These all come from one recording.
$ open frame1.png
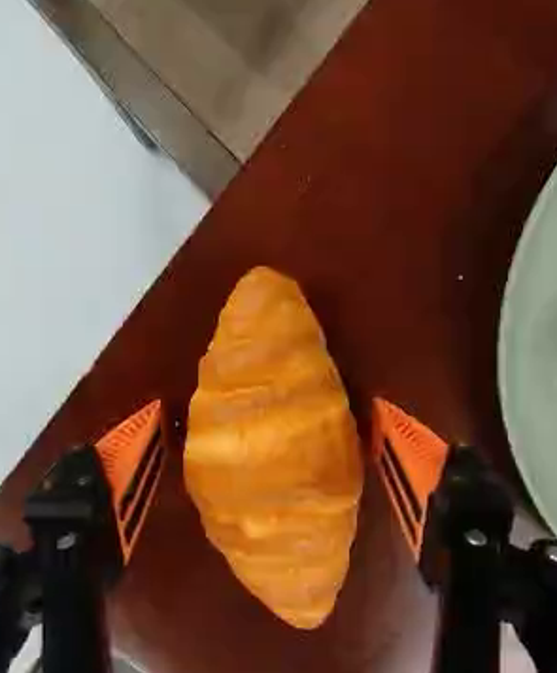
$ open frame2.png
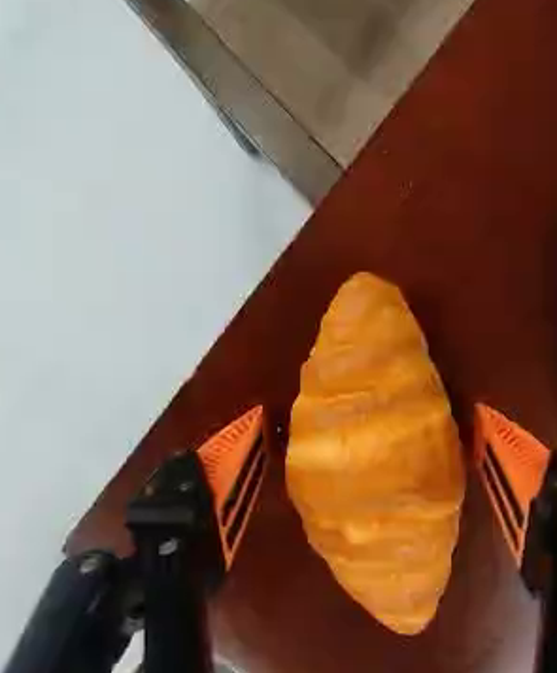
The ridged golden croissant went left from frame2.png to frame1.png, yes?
Yes.
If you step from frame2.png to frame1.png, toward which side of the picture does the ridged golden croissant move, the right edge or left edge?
Left edge.
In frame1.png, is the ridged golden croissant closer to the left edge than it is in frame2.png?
Yes.
